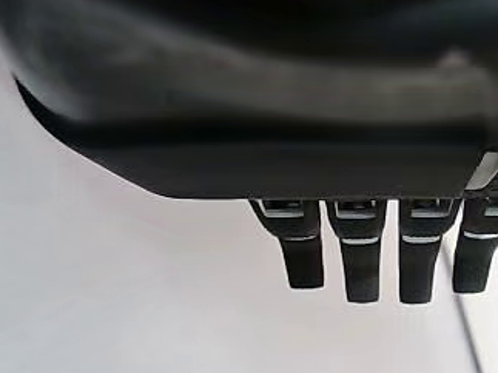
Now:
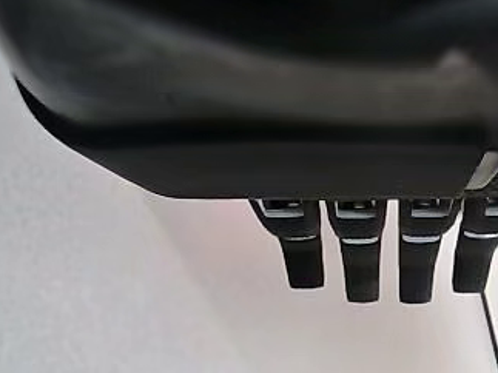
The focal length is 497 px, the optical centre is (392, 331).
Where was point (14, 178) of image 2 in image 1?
out of view
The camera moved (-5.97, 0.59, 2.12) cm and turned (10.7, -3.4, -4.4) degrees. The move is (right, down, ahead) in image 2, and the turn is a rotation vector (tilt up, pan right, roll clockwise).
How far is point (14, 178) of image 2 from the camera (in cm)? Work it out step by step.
Same point in image 1: out of view, so can't triangulate
Estimated depth: about 55.2 cm
